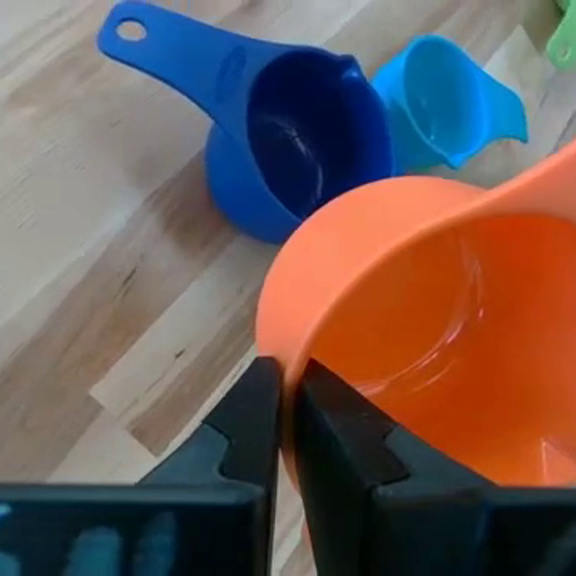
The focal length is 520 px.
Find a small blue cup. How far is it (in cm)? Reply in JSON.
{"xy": [453, 109], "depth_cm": 31.5}
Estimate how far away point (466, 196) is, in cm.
10.4
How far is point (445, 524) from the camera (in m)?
0.043
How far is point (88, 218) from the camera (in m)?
0.229
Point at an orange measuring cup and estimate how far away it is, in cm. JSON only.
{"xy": [474, 301], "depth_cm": 13.8}
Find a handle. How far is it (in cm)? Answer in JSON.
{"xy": [200, 58], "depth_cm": 20.5}
